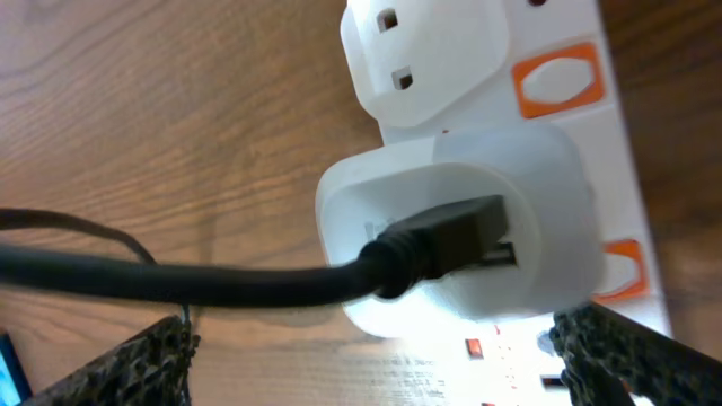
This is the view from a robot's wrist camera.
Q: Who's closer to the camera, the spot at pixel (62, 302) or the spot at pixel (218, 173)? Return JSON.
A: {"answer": "spot at pixel (218, 173)"}
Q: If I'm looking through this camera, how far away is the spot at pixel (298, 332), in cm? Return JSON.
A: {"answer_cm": 19}
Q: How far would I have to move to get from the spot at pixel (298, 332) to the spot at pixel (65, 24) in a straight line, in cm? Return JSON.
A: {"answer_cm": 25}
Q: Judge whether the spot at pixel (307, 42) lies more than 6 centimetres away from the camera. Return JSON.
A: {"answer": true}
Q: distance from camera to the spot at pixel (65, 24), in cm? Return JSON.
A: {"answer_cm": 24}
